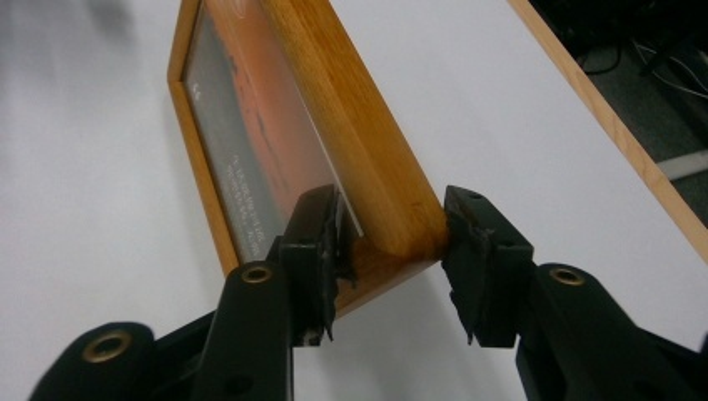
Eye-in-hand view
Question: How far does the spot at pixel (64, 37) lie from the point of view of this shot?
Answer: ~22.5cm

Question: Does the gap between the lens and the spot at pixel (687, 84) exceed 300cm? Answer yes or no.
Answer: no

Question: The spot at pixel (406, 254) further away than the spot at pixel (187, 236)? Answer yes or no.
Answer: no

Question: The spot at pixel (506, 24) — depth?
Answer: ~33.9cm

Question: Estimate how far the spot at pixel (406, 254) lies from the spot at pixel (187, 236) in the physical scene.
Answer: ~14.5cm

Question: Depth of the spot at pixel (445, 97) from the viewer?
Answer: ~27.7cm

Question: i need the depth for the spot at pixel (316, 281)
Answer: ~7.4cm

